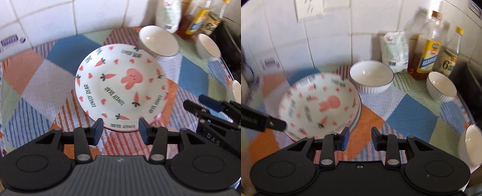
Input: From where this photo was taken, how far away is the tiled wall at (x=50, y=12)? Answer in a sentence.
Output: Relative to the camera, the tiled wall at (x=50, y=12) sits at a depth of 26.7 centimeters.
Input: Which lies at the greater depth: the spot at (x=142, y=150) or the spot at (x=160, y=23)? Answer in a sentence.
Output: From the camera's viewpoint, the farther of the spot at (x=142, y=150) and the spot at (x=160, y=23) is the spot at (x=160, y=23).
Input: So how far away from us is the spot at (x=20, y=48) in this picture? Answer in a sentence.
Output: By my estimate, the spot at (x=20, y=48) is 32.6 centimeters from the camera.
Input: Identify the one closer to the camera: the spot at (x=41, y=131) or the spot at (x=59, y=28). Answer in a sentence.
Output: In the comparison between the spot at (x=41, y=131) and the spot at (x=59, y=28), the closer to the camera is the spot at (x=41, y=131).
